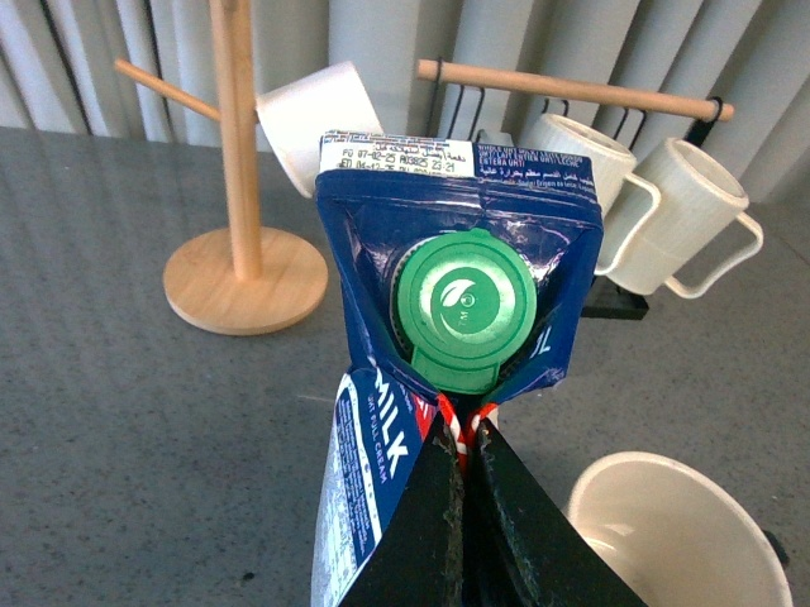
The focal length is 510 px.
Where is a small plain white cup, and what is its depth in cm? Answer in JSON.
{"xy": [318, 119], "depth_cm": 31.2}
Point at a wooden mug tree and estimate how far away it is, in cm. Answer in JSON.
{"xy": [241, 264], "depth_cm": 39.8}
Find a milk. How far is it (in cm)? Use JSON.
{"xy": [381, 455], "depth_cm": 10.5}
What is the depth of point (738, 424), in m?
0.40
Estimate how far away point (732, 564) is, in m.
0.23
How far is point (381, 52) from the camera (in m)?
0.51
